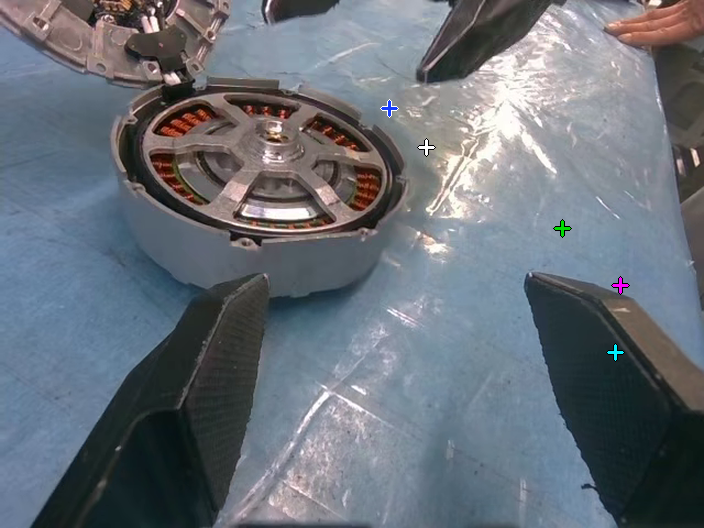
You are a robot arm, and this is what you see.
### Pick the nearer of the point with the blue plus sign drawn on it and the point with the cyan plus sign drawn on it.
point with the cyan plus sign drawn on it

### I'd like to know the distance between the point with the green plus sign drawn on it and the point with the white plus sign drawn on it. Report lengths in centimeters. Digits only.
8.1

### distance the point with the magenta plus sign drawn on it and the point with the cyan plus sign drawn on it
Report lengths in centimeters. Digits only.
15.1

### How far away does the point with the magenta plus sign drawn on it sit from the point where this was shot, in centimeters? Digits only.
19.6

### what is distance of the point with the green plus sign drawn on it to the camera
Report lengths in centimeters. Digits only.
21.5

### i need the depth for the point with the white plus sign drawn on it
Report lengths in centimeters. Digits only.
23.3

